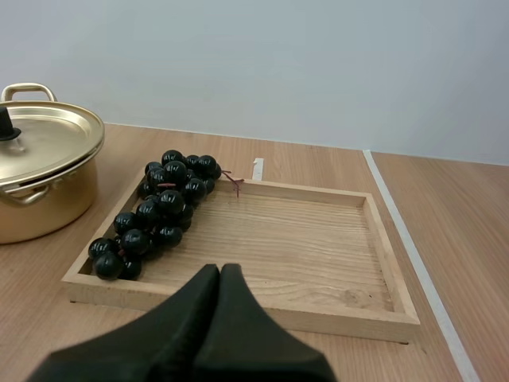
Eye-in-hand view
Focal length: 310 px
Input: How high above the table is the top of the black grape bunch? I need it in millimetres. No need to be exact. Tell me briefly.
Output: Its top is 71 mm up.
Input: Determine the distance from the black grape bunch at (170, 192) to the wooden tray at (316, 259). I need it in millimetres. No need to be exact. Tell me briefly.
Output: Around 142 mm.
